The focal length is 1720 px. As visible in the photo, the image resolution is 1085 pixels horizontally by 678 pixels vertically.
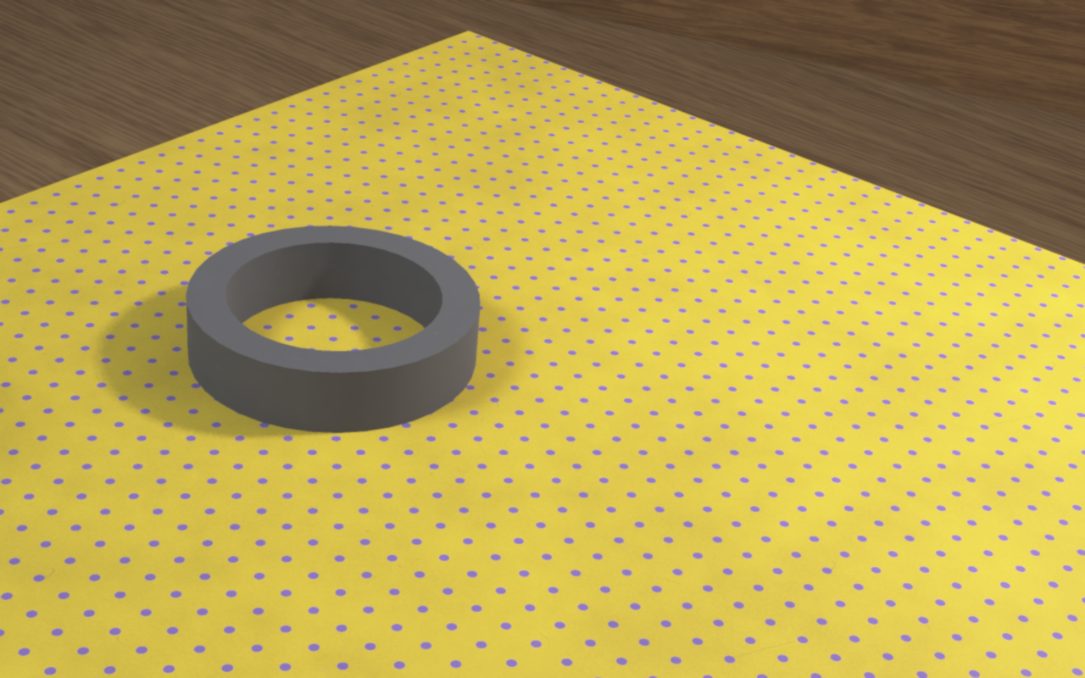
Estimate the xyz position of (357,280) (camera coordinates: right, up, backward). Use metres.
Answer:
(-0.070, 0.022, -0.647)

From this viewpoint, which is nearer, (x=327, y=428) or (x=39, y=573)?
(x=39, y=573)

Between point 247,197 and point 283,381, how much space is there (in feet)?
0.56

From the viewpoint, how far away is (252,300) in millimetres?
632

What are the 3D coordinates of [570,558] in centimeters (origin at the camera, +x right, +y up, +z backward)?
(0.8, -6.7, -53.0)

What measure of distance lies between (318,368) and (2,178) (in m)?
2.01

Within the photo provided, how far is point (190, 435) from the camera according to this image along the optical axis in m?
0.57

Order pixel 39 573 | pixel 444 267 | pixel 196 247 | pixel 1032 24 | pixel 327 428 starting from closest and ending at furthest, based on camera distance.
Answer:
pixel 39 573, pixel 327 428, pixel 444 267, pixel 196 247, pixel 1032 24

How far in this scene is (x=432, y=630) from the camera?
0.50 metres

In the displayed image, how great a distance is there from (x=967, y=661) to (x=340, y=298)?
272mm

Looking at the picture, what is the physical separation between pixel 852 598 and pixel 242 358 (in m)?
0.21

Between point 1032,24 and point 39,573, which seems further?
point 1032,24

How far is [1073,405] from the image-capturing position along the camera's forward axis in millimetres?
631

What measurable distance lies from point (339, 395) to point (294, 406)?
0.02 m

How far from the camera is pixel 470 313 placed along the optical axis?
0.60 m

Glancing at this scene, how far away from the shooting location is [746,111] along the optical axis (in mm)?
2866

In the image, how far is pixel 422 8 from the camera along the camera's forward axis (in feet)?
10.33

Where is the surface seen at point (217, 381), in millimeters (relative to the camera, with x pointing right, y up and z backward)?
(-110, -14, -582)

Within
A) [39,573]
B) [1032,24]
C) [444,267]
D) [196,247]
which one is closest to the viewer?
[39,573]

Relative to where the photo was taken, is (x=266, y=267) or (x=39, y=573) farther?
(x=266, y=267)

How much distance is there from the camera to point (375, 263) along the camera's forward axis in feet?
2.11

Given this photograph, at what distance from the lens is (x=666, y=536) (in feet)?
1.78
